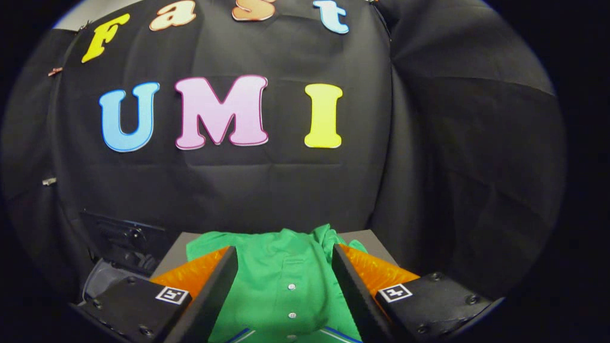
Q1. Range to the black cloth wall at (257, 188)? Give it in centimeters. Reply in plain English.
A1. Relative to the camera, the black cloth wall at (257, 188) sits at a depth of 77.9 cm.

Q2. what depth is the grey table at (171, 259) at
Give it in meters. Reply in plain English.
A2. The grey table at (171, 259) has a depth from the camera of 0.252 m.

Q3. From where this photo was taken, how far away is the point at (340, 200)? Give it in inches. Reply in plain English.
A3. Measured from the camera, the point at (340, 200) is 35.9 in away.

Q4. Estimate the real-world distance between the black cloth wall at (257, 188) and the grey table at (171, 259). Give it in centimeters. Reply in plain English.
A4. From the black cloth wall at (257, 188) to the grey table at (171, 259) it is 53.8 cm.

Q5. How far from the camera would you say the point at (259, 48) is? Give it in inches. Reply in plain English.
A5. The point at (259, 48) sits 24.7 in from the camera.

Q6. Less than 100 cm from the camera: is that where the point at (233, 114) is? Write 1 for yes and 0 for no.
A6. 1

